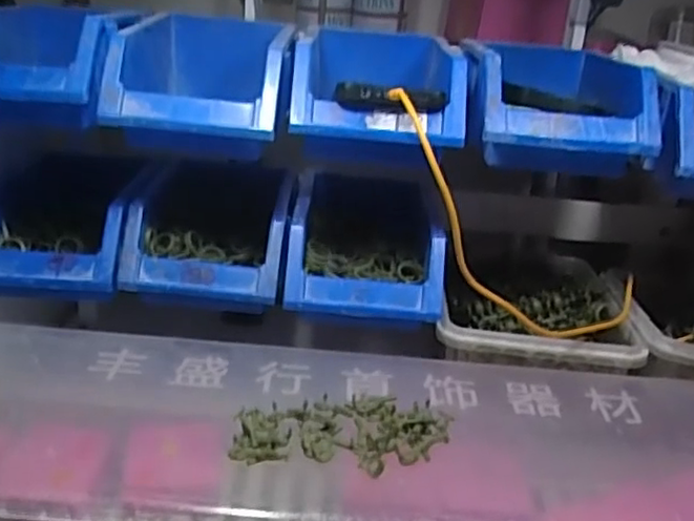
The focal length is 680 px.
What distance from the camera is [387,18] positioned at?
0.770 meters

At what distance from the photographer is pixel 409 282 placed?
0.545 meters

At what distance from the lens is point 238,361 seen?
0.484 meters

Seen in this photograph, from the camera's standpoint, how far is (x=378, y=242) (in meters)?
0.599

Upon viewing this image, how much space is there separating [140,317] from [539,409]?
443mm

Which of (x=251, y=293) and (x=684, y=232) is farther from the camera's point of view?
(x=684, y=232)

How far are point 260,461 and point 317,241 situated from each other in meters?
0.228

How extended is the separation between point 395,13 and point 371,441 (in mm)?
525

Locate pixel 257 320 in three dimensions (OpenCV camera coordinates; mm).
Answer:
(-100, 68, 760)

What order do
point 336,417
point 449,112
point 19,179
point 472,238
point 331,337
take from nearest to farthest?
1. point 336,417
2. point 449,112
3. point 19,179
4. point 472,238
5. point 331,337

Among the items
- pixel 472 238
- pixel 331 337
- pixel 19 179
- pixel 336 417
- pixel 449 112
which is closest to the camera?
pixel 336 417

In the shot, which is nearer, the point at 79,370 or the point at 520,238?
the point at 79,370

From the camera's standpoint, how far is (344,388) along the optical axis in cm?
46.9

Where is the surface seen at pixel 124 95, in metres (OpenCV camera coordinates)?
(-0.155, -0.115, 0.470)

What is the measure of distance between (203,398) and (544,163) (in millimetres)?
290

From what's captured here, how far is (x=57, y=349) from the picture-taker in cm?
48.0

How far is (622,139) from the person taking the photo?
46.6 cm

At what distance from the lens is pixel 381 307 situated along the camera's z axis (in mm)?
517

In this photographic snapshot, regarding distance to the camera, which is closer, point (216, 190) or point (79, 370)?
point (79, 370)

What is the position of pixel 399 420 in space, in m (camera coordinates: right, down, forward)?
(0.033, 0.100, 0.426)

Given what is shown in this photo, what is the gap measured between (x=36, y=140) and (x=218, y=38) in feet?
0.607

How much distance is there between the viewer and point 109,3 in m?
0.822

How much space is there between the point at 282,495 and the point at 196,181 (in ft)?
1.200
